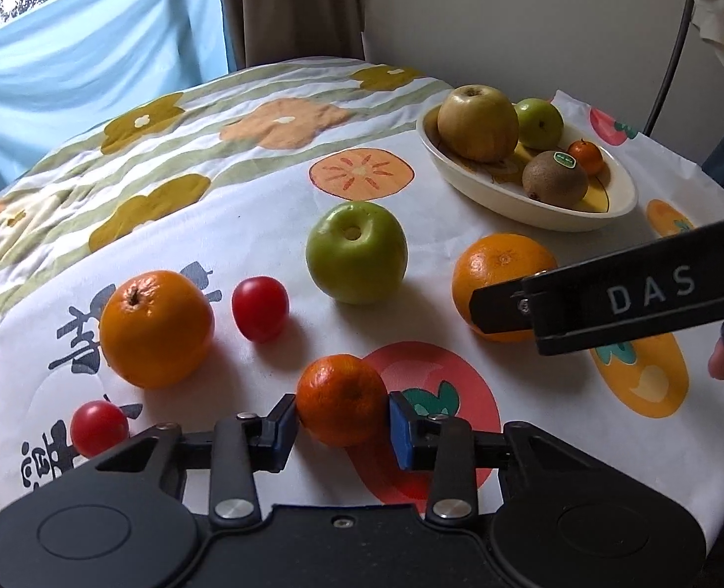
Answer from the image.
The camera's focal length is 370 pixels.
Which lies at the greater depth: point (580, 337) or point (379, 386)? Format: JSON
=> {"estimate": "point (379, 386)"}
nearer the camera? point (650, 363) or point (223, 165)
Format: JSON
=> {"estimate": "point (650, 363)"}
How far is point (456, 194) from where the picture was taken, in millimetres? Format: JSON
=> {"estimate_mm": 273}
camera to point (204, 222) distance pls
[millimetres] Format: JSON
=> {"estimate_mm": 256}
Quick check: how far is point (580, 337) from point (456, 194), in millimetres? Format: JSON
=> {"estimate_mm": 201}
